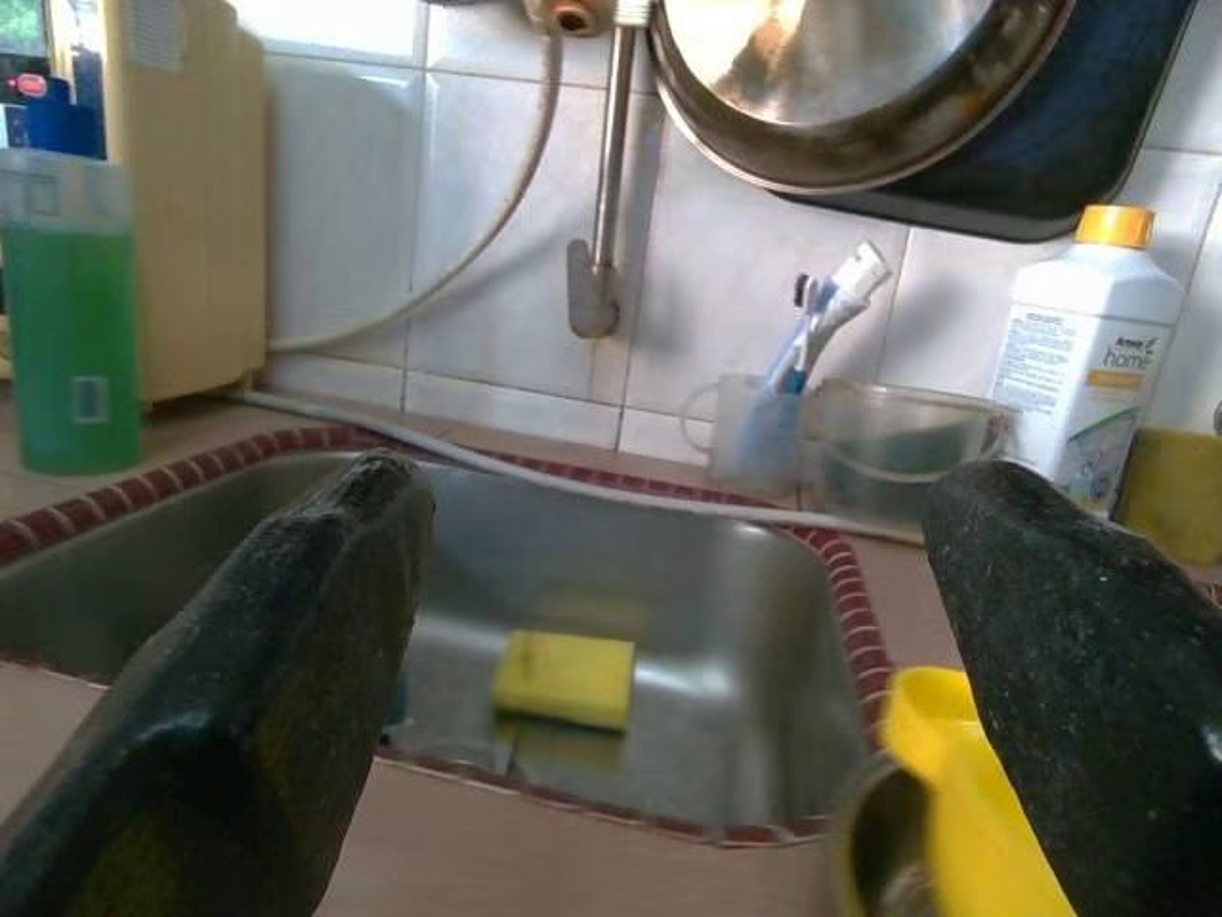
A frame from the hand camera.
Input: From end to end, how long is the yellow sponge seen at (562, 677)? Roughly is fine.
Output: 9 centimetres
